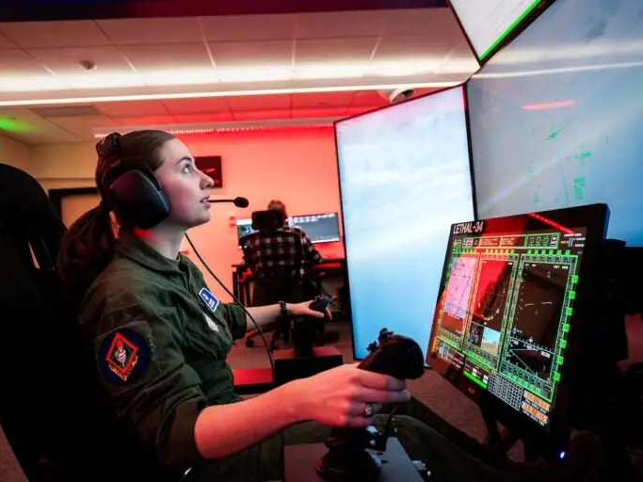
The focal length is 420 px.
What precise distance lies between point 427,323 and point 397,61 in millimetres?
3608

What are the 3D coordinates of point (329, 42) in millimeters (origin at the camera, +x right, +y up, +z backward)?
(73, 1774, -3763)

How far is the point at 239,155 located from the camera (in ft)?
19.9

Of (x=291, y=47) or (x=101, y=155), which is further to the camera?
(x=291, y=47)

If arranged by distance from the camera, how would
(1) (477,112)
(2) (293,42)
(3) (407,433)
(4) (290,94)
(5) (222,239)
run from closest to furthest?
1. (3) (407,433)
2. (1) (477,112)
3. (2) (293,42)
4. (4) (290,94)
5. (5) (222,239)

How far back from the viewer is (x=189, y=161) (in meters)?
1.05

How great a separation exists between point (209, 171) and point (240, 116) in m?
0.92

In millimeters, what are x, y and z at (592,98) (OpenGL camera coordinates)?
(582, 306, -922)

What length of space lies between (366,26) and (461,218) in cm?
271

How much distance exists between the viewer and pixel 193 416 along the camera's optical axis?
0.63 metres

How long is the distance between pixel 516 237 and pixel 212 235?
18.3 feet

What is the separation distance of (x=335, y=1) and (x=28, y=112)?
4.25m

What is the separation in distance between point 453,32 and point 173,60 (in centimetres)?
255

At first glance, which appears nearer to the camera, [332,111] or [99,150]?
[99,150]

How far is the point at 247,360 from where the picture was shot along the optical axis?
3.86 meters

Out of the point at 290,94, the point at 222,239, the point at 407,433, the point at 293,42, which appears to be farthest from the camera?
the point at 222,239

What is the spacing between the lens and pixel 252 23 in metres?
3.29

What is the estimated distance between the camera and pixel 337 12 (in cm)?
326

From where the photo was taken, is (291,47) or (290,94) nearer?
(291,47)

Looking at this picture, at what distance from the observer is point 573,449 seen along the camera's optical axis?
65 centimetres

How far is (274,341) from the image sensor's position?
4571 mm

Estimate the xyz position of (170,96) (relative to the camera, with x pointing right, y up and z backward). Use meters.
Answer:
(-1.59, 1.53, -4.38)

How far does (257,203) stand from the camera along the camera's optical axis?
20.1 feet
